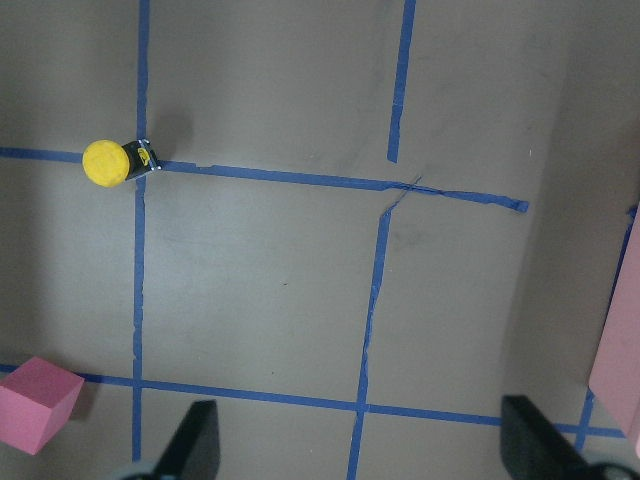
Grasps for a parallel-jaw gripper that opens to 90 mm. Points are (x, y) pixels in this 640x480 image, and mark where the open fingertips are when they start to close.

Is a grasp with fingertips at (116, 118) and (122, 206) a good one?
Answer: Yes

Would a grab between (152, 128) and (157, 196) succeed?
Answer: No

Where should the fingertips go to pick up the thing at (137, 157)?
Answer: [[117, 129], [124, 196]]

